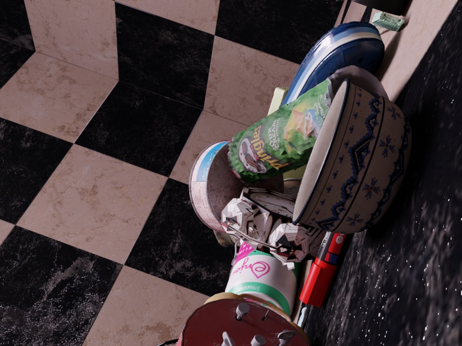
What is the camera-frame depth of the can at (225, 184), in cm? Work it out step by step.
Opposite edges: (206, 226), (280, 175)
Real size across the view ≈ 12.1 cm
Size in the image = √((280 - 206)² + (226 - 175)²) = 90 px
Focal length ≈ 470 px
Distance = focal length × real size / size in the image = 470 × 12.1 / 90 = 63.2 cm
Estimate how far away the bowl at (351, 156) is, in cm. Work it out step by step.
Opposite edges: (385, 96), (330, 231)
Real size across the view ≈ 10.9 cm
Size in the image = √((385 - 330)² + (231 - 96)²) = 146 px
Distance = focal length × real size / size in the image = 470 × 10.9 / 146 = 35.1 cm
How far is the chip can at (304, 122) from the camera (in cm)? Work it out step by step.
Opposite edges: (233, 173), (378, 81)
Real size across the view ≈ 18.6 cm
Size in the image = √((378 - 233)² + (173 - 81)²) = 172 px
Distance = focal length × real size / size in the image = 470 × 18.6 / 172 = 50.8 cm
